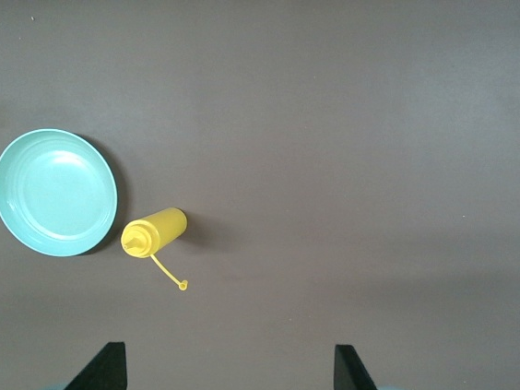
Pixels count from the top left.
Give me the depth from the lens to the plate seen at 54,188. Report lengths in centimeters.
Around 56.9 centimeters.
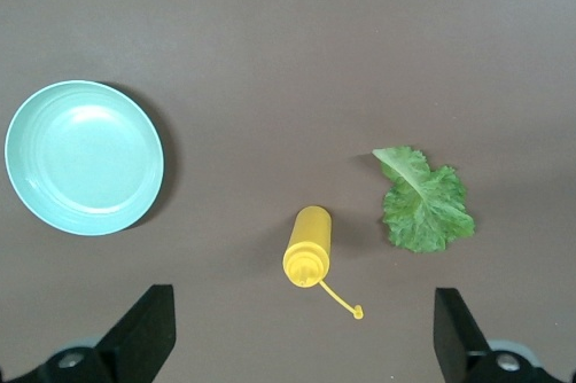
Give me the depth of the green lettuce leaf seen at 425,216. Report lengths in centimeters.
Around 57.2 centimeters.
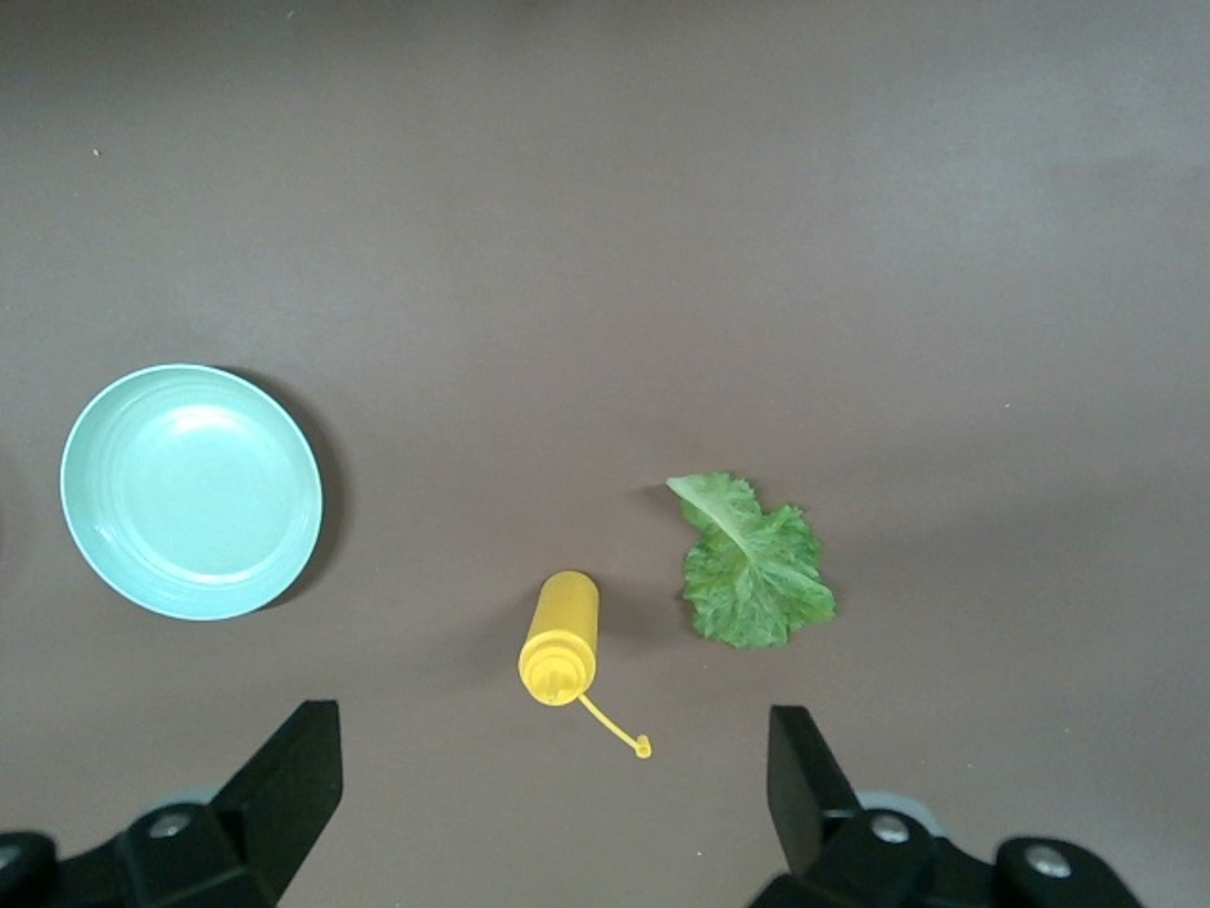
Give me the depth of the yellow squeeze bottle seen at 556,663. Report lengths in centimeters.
Around 44.1 centimeters.
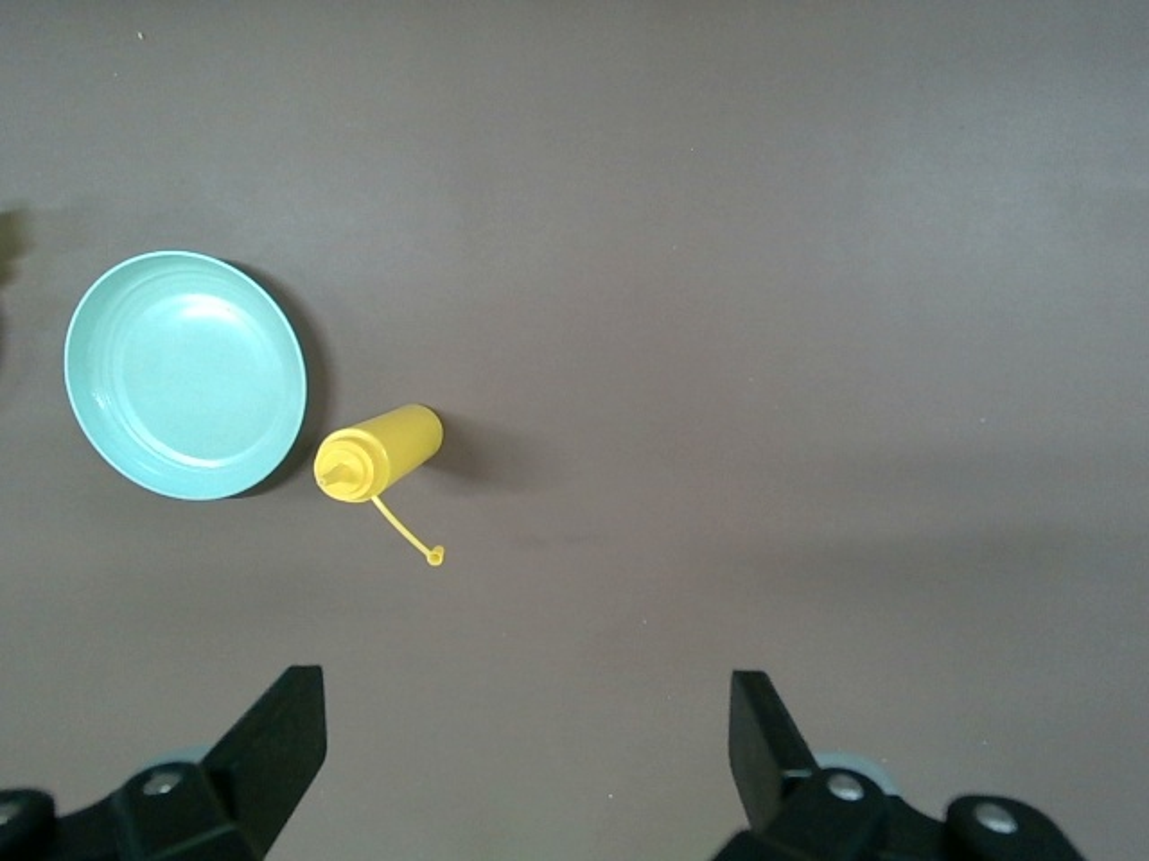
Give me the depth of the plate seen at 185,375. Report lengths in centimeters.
Around 56.8 centimeters.
